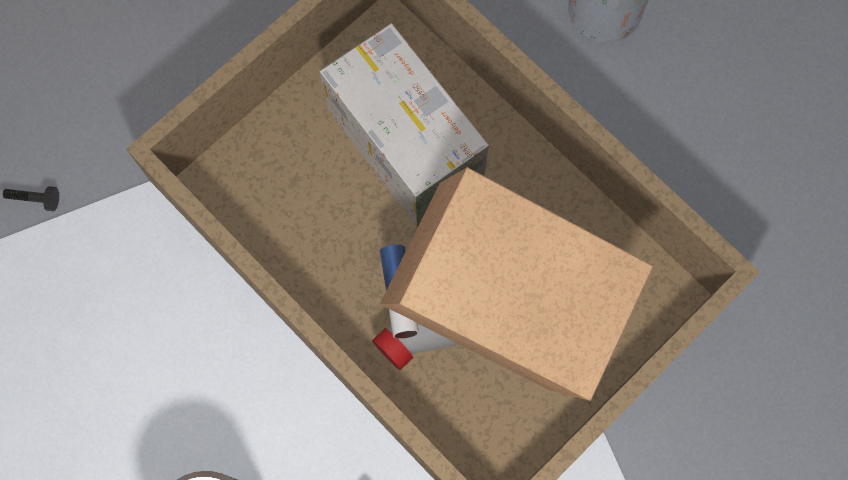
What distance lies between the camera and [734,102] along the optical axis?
0.911 meters

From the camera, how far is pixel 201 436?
84.0cm

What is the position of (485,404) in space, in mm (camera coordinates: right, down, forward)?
(46, 122, 843)

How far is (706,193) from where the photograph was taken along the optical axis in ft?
2.924

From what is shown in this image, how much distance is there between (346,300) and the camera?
86.4 cm

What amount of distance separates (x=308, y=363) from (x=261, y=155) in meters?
0.170

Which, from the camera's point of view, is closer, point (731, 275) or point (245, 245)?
point (731, 275)

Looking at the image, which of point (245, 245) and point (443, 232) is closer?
point (443, 232)

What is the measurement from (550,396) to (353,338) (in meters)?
0.154

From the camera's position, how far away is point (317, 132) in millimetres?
900

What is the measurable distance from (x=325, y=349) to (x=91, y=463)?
0.205 metres

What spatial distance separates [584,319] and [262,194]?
0.971ft

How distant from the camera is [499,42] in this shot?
842 mm

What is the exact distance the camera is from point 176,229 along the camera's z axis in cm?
88.3

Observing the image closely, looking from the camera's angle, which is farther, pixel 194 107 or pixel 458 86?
pixel 458 86

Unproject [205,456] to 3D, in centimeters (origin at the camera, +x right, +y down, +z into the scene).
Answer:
(-16.1, 16.0, 83.6)

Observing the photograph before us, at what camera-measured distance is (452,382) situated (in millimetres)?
847
